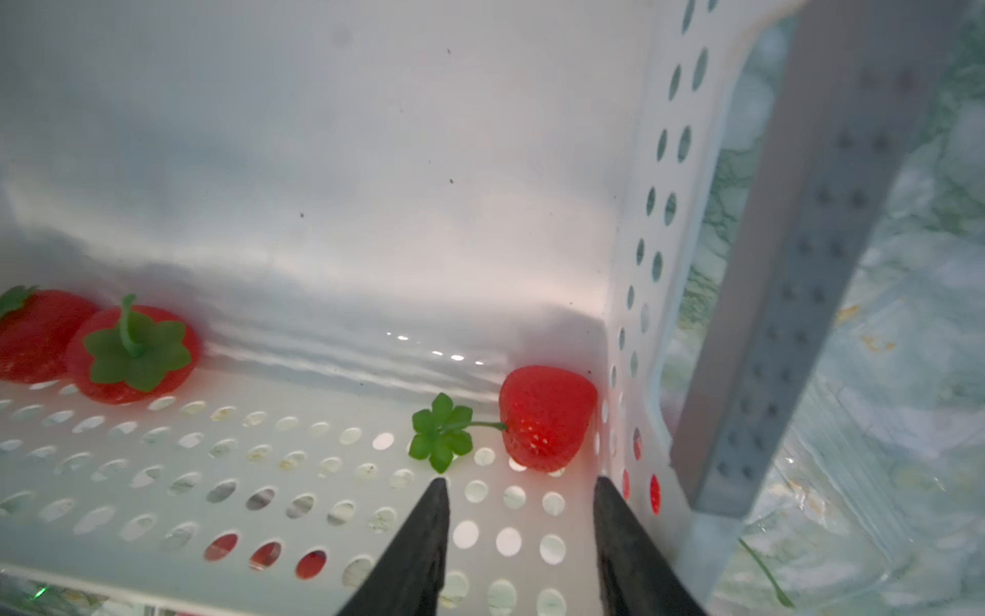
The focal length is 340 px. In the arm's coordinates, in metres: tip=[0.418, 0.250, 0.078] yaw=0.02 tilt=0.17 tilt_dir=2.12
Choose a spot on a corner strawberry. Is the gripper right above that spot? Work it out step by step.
Corner strawberry: at (550, 415)
Where the gripper would land: (517, 401)
Error right in the image: about 0.013 m
Error up in the image: about -0.004 m
Image right, in the arm's axes = (cos(yaw), sin(yaw)) = (cos(0.02), sin(0.02)) = (1.000, 0.020)
Image up, in the arm's axes = (-sin(yaw), cos(yaw)) = (-0.020, 1.000)
Move = error right * image right + error up * image up = 0.013 * (1.000, 0.020) + (-0.004) * (-0.020, 1.000) = (0.013, -0.004) m
Target = tip + move = (0.418, 0.250) + (0.013, -0.004) = (0.431, 0.246) m
Length of the move = sqrt(0.013^2 + (-0.004)^2) = 0.014 m
Lined up (within 0.02 m)? 0.014 < 0.02, so yes
